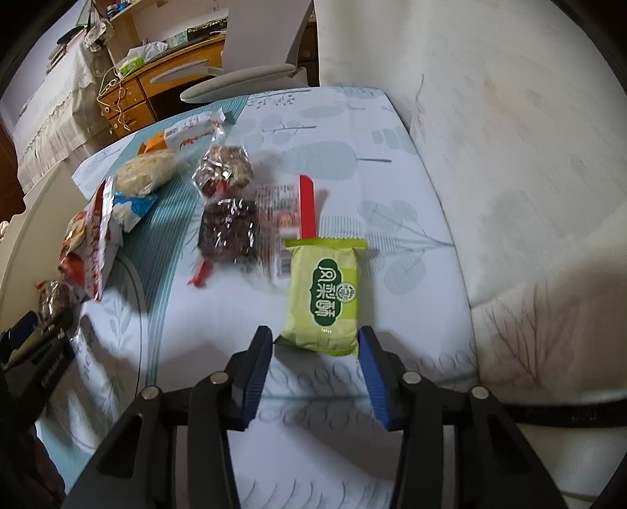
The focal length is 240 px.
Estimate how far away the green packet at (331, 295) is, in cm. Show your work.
Real span ≈ 3.6 cm
Edge pixels: (289, 293), (357, 297)
Span in pixels = √((357 - 289)² + (297 - 293)²) = 68 px
Depth = focal length · real span / span in pixels = 240 · 3.6 / 68 = 12.7 cm
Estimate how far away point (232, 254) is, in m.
0.142
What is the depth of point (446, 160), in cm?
14.0
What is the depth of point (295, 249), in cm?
14.2
